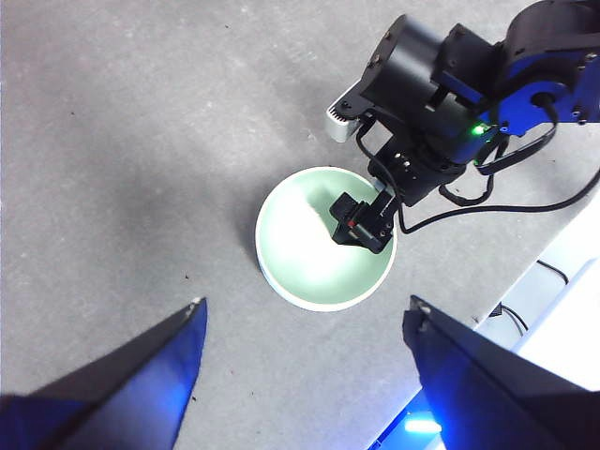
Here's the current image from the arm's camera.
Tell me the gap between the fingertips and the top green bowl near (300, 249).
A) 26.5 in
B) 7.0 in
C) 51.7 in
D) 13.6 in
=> D
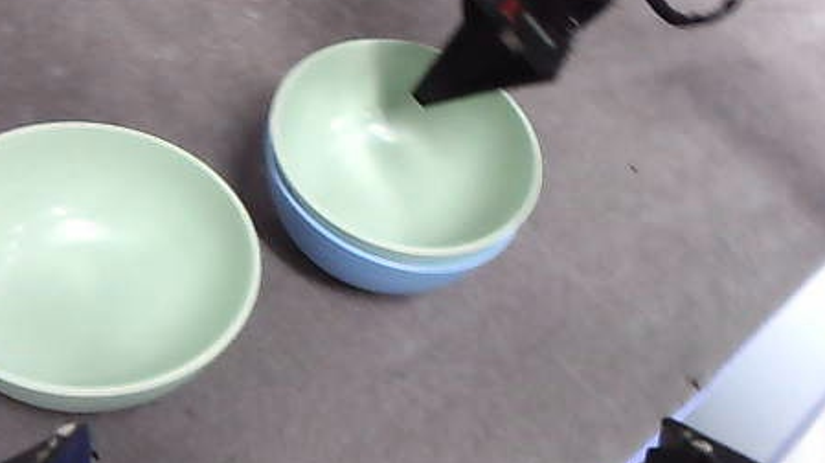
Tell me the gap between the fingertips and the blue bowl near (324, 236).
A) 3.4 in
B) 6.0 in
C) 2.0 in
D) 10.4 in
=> D
